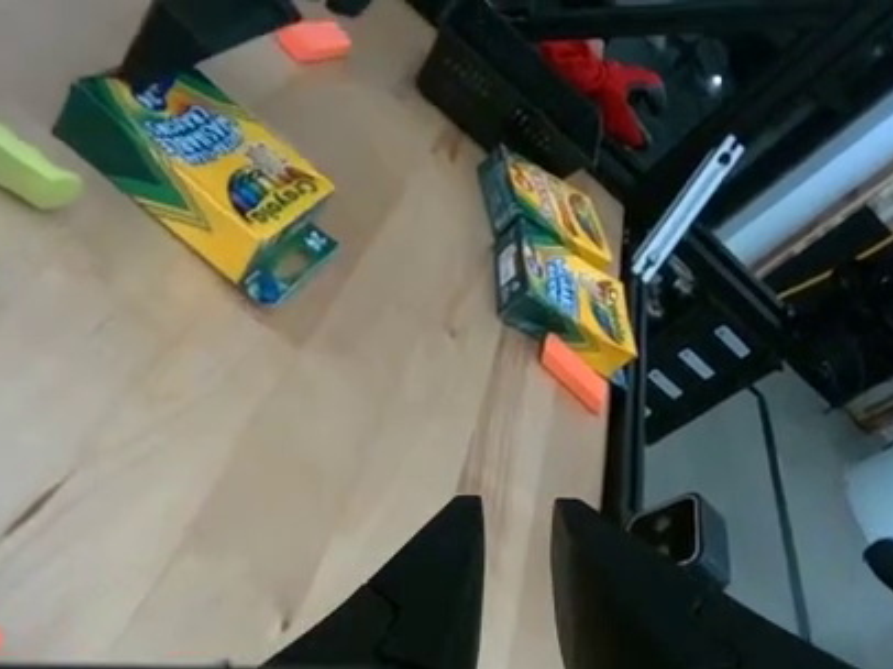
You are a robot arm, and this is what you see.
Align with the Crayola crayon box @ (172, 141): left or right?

left

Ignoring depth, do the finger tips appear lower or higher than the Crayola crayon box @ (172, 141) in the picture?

lower

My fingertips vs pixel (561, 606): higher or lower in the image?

higher

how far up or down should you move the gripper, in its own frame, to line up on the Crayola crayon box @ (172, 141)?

5.7 centimetres up

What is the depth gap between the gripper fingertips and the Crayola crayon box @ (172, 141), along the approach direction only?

21.9 centimetres

